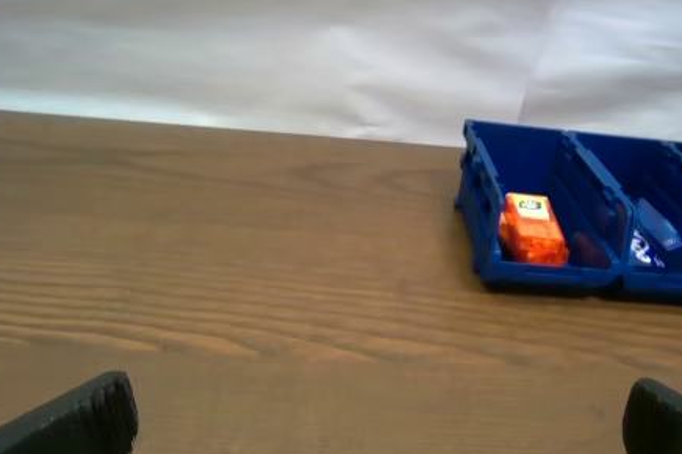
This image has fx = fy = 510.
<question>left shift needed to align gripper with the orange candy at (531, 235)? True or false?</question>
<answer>false</answer>
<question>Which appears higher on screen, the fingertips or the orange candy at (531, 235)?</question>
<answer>In the photo, the orange candy at (531, 235) appears higher than the fingertips.</answer>
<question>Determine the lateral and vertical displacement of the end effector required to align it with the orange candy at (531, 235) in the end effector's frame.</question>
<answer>Move 106 mm to the right and 109 mm down.</answer>
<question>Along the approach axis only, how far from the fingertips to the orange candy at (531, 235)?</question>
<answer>That'd be 278 mm.</answer>
